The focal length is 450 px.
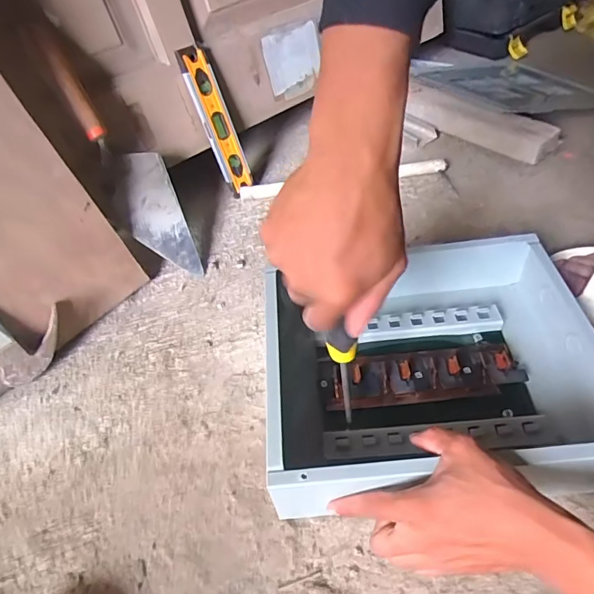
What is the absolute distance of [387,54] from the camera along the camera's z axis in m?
0.223

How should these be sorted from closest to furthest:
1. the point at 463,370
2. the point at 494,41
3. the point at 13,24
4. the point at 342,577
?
the point at 342,577 < the point at 463,370 < the point at 13,24 < the point at 494,41

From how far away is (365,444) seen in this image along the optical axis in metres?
0.419

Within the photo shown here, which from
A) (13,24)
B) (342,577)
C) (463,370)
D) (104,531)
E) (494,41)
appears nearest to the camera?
(342,577)

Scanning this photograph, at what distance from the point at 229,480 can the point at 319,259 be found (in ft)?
0.905

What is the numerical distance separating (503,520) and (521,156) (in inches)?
23.02

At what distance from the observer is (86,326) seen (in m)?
0.577

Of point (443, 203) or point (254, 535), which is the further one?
point (443, 203)

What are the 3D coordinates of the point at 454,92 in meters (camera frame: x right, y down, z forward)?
(0.270, -0.350, 0.779)

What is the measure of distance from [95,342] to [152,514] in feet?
0.771

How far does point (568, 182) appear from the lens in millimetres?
681

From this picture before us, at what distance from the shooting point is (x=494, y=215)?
648 mm

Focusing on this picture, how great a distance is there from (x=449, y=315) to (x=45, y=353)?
0.456 m

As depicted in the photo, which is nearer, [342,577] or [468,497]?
[468,497]

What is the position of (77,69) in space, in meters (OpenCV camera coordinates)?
(-0.272, -0.283, 0.564)

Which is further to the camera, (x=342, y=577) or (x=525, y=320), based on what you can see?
(x=525, y=320)

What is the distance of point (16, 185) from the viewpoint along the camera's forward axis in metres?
0.478

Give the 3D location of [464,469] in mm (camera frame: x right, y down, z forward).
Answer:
(117, 121, 318)

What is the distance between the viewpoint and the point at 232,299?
591mm

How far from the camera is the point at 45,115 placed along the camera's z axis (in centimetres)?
56.6

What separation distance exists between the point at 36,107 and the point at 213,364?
0.383 meters

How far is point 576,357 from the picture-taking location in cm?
44.8

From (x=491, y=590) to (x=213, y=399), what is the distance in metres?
0.302
